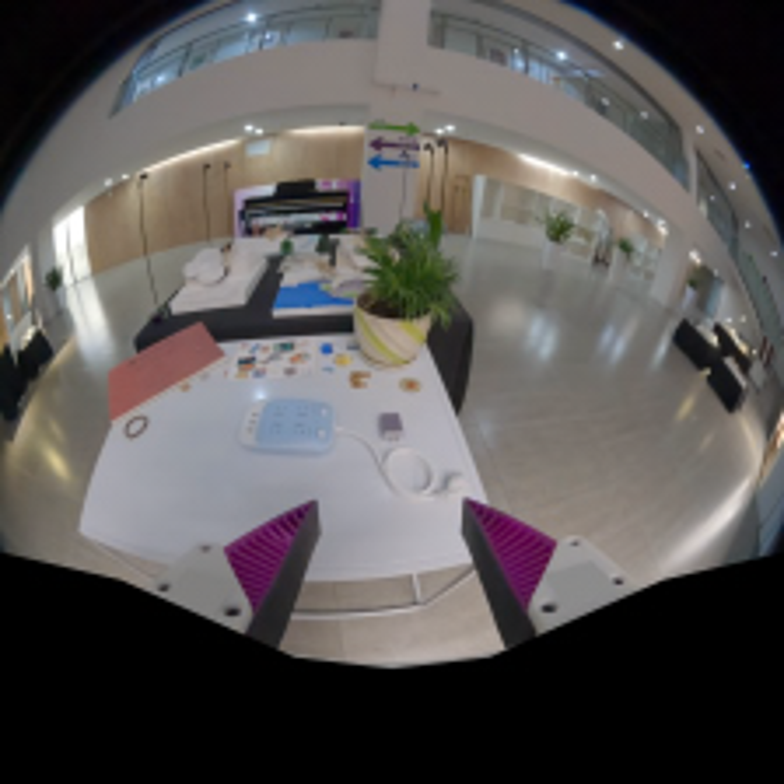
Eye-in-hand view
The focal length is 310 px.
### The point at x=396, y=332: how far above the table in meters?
0.126 m.

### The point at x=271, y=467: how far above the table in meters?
0.000 m.

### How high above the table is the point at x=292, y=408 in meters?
0.038 m.

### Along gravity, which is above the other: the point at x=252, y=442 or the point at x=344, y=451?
The point at x=252, y=442.

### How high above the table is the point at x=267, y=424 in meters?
0.034 m.

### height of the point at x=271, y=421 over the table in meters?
0.034 m.

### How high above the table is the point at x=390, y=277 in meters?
0.234 m.

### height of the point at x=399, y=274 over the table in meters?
0.242 m.

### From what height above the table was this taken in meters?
0.442 m.

